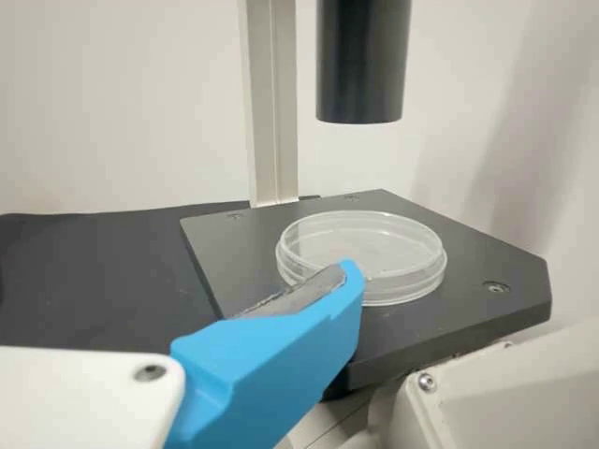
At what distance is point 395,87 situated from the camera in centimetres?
21.3

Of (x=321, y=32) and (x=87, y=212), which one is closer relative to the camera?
(x=321, y=32)

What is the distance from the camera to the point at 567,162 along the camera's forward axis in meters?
0.289

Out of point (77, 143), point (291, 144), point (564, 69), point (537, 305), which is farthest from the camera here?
point (77, 143)

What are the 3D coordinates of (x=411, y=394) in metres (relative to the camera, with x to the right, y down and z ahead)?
(0.044, 0.067, 0.162)

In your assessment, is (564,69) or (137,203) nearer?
(564,69)

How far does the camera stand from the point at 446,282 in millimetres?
213

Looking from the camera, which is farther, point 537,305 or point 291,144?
point 291,144

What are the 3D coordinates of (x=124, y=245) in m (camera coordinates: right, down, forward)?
(-0.343, 0.043, 0.803)

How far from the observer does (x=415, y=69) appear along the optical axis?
1.366 ft

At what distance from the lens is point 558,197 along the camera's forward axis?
299mm

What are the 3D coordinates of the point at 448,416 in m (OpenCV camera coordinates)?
(0.054, 0.071, 0.151)

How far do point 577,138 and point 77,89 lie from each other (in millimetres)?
892

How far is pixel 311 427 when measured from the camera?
242mm

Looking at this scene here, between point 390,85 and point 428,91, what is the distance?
219 mm

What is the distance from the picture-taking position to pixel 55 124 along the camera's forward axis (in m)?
0.879

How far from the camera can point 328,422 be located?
0.243 meters

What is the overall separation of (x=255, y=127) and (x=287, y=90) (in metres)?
0.045

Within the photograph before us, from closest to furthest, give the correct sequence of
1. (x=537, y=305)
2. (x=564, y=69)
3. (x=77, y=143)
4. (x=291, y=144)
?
(x=537, y=305), (x=564, y=69), (x=291, y=144), (x=77, y=143)

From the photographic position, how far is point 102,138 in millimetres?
891

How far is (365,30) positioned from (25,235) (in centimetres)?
90.4

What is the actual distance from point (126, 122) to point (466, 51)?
735 millimetres

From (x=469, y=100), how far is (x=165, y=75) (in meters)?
0.672
